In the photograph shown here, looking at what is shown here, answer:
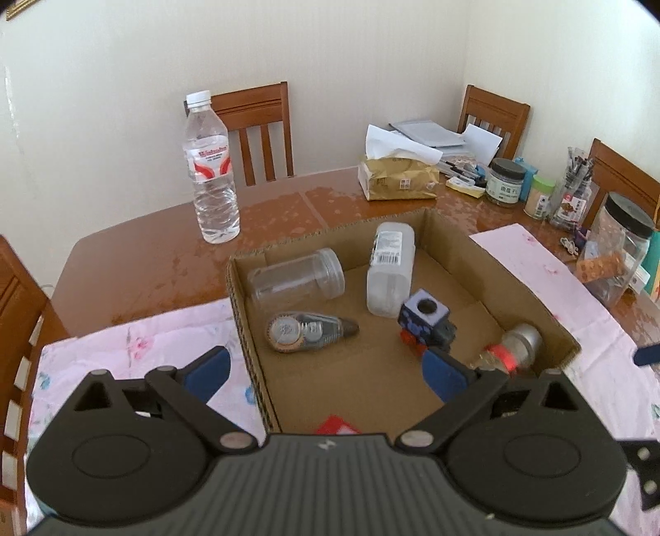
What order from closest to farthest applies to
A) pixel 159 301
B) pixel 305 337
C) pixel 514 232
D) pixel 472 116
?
pixel 305 337 < pixel 159 301 < pixel 514 232 < pixel 472 116

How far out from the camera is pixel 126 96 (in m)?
0.781

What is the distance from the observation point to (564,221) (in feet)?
1.447

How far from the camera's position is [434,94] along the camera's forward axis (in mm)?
1237

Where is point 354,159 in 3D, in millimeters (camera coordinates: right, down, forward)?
(128, -532, 1322)

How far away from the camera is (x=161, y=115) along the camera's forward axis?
888 millimetres

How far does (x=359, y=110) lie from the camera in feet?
3.865

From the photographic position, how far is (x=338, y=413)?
233 millimetres

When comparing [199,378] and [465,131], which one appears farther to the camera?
[465,131]

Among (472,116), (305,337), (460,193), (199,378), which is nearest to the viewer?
(199,378)

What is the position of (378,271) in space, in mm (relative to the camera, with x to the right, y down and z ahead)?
(47, -5, 272)

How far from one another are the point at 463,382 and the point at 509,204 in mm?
535

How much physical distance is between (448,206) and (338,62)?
0.904m

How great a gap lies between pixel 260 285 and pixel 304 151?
1.071 metres

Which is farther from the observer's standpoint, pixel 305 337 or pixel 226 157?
pixel 226 157

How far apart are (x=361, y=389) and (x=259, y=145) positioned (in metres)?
1.058

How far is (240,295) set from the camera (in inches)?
11.16

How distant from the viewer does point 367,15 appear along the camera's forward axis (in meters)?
0.898

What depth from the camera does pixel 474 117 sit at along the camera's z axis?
121.3 cm

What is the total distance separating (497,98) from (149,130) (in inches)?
56.79

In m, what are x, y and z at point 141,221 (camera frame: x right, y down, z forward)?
(-0.352, -0.106, 0.503)

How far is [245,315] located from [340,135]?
3.777 feet

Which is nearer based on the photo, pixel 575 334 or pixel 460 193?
pixel 575 334
